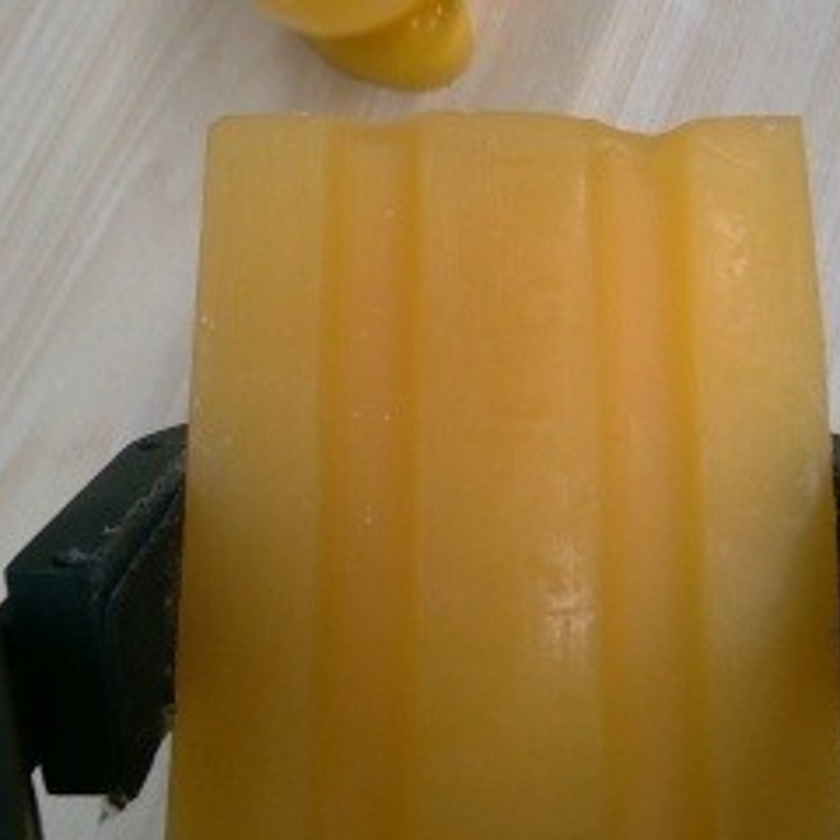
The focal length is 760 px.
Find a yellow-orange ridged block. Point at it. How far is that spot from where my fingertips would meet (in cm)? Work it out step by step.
Where the fingertips would meet: at (492, 463), depth ≈ 11.2 cm
Yellow-orange ridged block: at (512, 638), depth ≈ 7.6 cm
Forward = object depth − fingertip depth = 7.6 − 11.2 = -3.6 cm
Right of the fingertips ≈ -0.1 cm
Down from the fingertips ≈ 1.6 cm
Distance = √(forward² + right² + down²) = √((-3.6)² + (-0.1)² + 1.6²) = 3.9 cm
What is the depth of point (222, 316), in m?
0.084
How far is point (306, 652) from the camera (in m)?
0.078
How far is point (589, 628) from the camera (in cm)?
7.7
